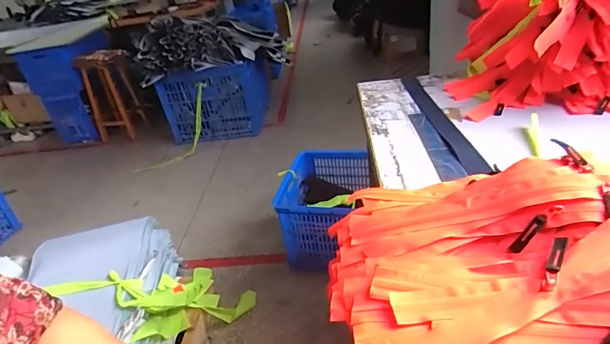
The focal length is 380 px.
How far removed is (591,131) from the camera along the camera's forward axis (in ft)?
2.36

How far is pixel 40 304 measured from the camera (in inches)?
11.78

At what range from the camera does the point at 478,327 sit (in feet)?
1.09

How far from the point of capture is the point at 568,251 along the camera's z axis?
356mm

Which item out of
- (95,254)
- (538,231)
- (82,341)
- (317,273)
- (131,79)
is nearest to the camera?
(82,341)

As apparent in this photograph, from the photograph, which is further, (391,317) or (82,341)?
(391,317)

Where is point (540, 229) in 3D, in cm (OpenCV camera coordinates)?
(23.7, 5.8, 38.6)

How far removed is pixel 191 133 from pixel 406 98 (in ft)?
6.38

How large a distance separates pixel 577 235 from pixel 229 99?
2.24 m

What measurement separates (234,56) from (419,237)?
209.6 centimetres

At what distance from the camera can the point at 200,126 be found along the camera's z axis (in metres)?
2.48

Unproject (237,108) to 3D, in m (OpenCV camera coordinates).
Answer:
(-0.429, -0.408, 2.449)

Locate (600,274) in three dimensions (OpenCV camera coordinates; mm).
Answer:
(255, 89, 331)

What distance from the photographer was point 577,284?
1.097 ft

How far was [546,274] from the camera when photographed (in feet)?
1.13

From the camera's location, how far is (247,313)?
1344 millimetres

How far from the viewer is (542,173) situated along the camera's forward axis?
1.365ft

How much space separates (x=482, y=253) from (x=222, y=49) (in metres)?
2.10

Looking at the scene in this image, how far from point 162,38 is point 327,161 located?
46.24 inches

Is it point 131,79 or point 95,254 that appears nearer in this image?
point 95,254

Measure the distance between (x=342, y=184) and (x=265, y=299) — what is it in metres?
0.59

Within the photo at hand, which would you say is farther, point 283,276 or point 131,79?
point 131,79

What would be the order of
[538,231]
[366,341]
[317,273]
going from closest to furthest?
[366,341], [538,231], [317,273]
